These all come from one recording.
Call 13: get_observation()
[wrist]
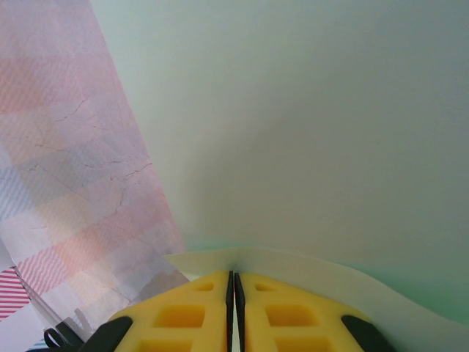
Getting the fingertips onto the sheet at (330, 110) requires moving 2cm to the right, 6cm up and 1cm back.
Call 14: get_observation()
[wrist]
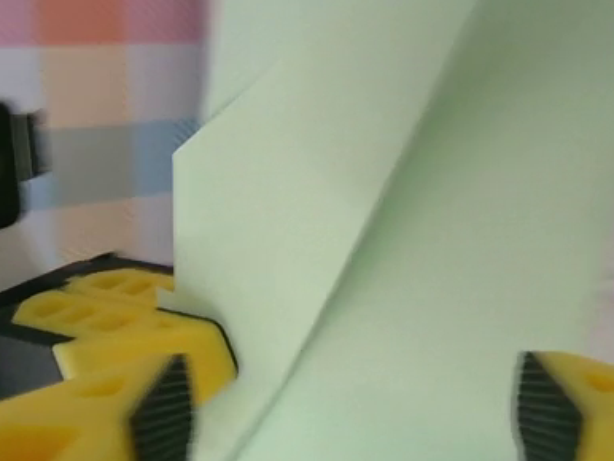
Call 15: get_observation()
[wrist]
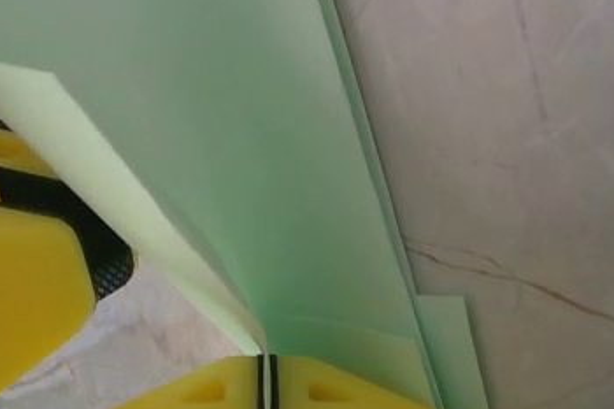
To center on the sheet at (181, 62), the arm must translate left.
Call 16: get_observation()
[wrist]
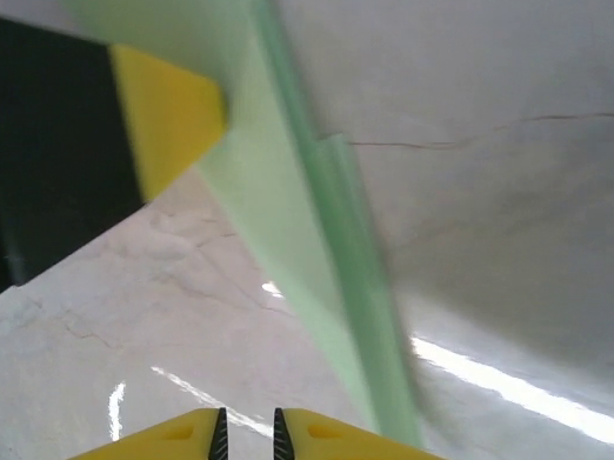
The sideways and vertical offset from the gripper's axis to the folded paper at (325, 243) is 2cm to the right and 2cm up.
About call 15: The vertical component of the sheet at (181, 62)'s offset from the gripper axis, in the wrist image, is 4cm up.
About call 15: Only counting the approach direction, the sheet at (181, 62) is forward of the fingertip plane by 3cm.
